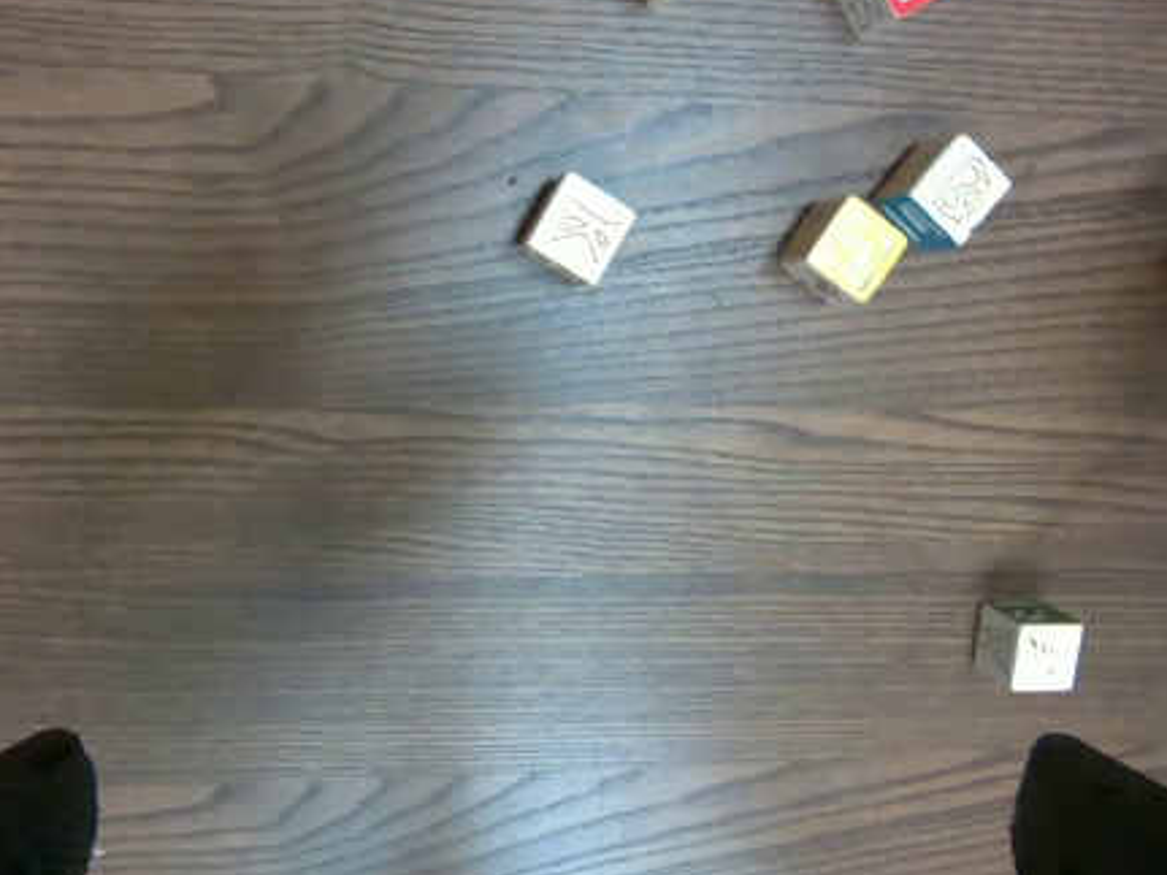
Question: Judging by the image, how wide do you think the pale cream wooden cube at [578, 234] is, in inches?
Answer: 1.2 inches

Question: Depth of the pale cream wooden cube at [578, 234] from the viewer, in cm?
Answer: 31.4 centimeters

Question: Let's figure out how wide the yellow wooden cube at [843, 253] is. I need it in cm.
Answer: 3.7 centimeters

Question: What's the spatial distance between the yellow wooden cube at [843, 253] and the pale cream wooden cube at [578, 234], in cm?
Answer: 10.0 centimeters

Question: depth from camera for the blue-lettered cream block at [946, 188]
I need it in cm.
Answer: 32.6 centimeters

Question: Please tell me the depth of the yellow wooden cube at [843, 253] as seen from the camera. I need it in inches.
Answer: 12.9 inches

